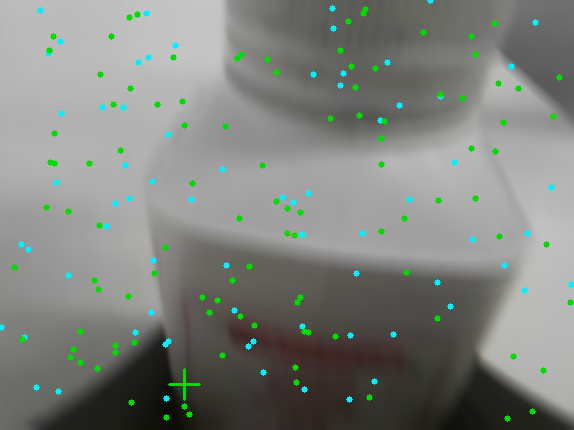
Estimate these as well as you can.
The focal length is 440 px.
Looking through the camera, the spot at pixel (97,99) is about 265 millimeters away.
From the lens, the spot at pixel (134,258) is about 161 millimeters away.
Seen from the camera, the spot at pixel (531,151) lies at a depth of 280 millimeters.
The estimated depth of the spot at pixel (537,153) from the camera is 279 millimeters.
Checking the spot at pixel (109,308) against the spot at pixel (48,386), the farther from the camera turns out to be the spot at pixel (109,308).
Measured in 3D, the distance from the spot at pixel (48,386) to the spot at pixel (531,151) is 283 millimeters.
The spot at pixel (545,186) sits 246 millimeters from the camera.
